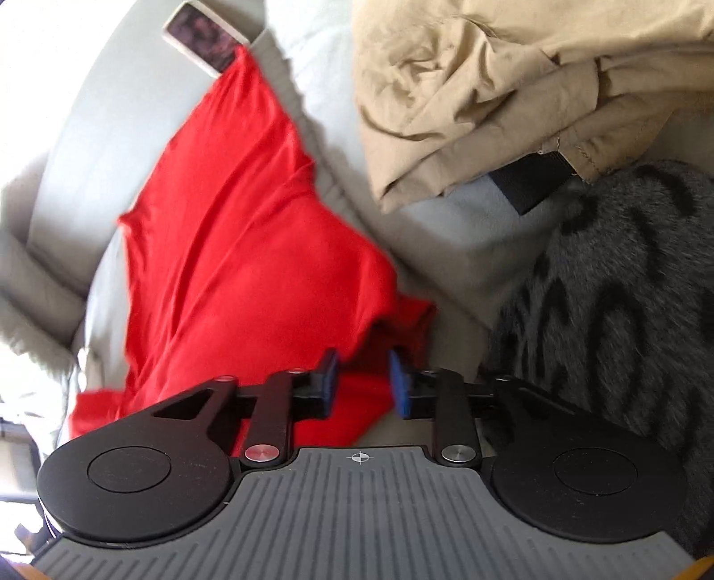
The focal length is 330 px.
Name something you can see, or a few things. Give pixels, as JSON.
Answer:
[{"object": "dark patterned blanket", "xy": [615, 304]}]

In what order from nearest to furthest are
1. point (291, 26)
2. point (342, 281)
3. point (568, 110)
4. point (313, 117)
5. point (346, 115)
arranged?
point (568, 110) < point (342, 281) < point (346, 115) < point (313, 117) < point (291, 26)

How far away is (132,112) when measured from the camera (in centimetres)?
45.4

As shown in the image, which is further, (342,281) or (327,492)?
(342,281)

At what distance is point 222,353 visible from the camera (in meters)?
0.217

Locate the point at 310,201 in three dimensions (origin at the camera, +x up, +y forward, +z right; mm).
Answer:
(55, 217, -37)

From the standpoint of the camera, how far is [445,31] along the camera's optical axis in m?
0.093

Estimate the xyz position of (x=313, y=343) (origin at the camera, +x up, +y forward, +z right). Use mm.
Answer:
(-32, 176, -28)

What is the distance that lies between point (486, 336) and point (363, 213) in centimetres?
10.2

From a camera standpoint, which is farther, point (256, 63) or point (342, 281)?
point (256, 63)

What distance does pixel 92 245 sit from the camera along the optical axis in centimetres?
64.0

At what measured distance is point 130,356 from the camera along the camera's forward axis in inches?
13.79

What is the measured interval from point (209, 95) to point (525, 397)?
1.787 feet

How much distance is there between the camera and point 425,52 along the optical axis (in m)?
0.102

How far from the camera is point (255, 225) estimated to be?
23.3cm

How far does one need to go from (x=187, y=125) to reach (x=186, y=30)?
0.178m

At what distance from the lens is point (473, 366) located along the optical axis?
0.151 metres

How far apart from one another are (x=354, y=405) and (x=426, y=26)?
17.4 centimetres
